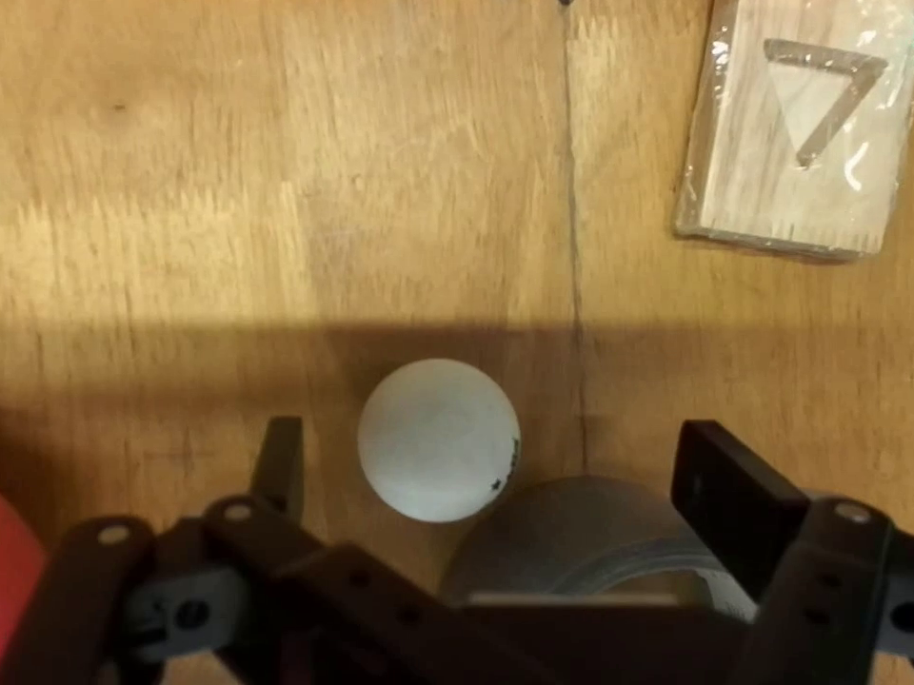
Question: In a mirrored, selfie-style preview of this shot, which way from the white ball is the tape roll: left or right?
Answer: left

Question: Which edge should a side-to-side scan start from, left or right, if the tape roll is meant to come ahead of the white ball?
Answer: right

